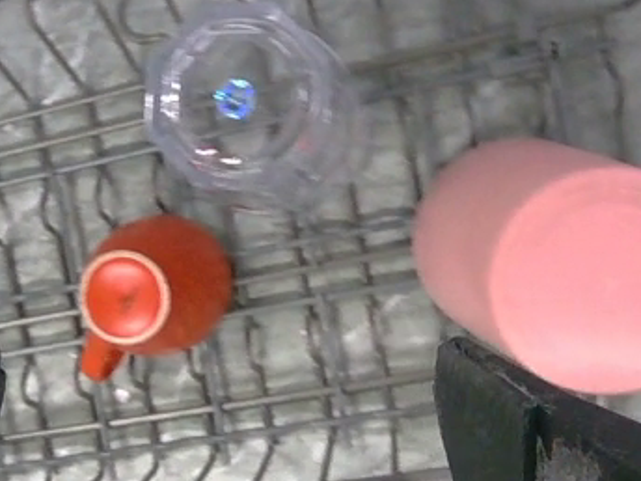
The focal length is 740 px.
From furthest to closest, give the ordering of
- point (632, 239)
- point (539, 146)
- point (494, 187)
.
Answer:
point (539, 146)
point (494, 187)
point (632, 239)

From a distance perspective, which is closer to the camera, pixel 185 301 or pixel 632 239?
pixel 632 239

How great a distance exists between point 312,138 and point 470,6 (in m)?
0.131

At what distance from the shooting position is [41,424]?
0.357 metres

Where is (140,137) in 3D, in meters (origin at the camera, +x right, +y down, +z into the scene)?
(-0.087, -0.050, 0.349)

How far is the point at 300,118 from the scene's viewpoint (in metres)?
0.249

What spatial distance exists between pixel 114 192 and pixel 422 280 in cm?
15.3

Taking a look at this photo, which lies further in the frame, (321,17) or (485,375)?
(321,17)

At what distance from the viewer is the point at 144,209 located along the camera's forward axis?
0.350 meters

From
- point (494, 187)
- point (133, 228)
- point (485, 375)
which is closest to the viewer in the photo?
point (485, 375)

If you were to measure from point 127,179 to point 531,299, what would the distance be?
0.713ft

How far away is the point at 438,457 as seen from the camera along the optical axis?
13.50 inches

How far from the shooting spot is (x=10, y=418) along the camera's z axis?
35.8 centimetres

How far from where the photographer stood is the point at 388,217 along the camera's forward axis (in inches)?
13.44

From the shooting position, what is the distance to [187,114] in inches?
9.87

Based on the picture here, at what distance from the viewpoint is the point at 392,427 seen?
0.341m

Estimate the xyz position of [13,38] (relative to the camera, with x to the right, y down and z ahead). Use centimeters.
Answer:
(-15.3, -10.1, 35.3)

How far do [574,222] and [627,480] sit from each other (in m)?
0.123

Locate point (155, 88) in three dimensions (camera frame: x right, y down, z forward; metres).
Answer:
(-0.057, -0.052, 0.251)

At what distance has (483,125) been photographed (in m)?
0.337

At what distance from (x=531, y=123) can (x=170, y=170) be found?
6.55 inches

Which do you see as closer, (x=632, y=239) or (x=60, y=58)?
(x=632, y=239)

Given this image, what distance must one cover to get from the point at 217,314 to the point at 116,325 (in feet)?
0.175
